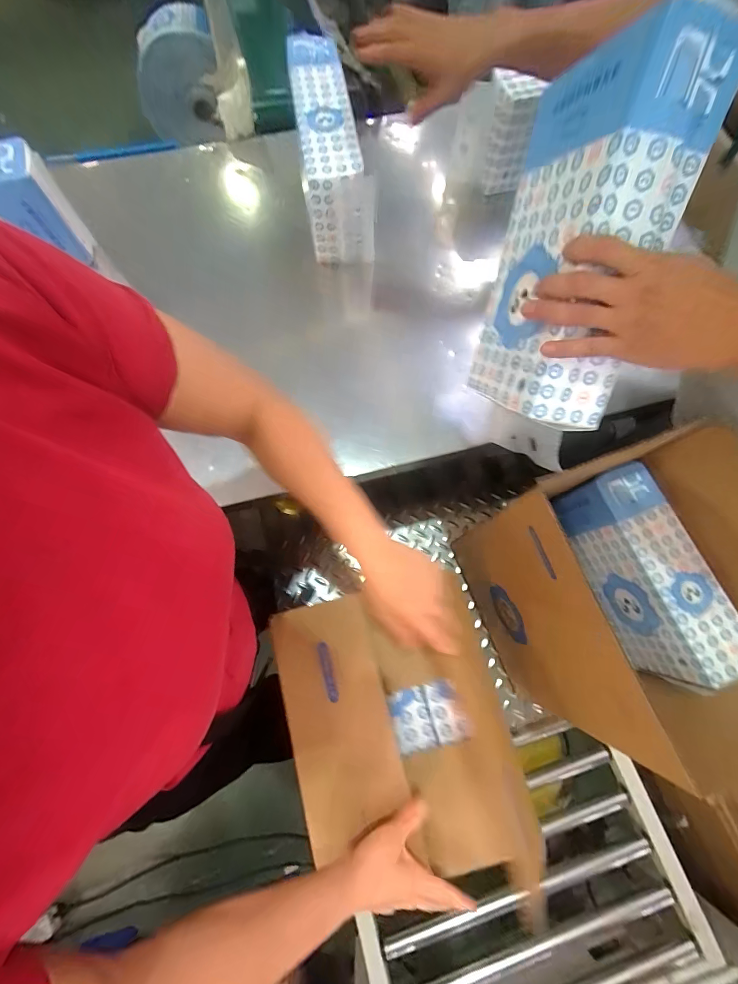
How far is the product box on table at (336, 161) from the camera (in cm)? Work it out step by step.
Endpoints: (318, 35), (348, 264)
Actual span ≈ 41.1 cm
Span in the image = √((348 − 318)² + (264 − 35)²) = 231 px
Focal length ≈ 390 px
Distance = focal length × actual span / span in the image = 390 × 41.1 / 231 = 69.4 cm
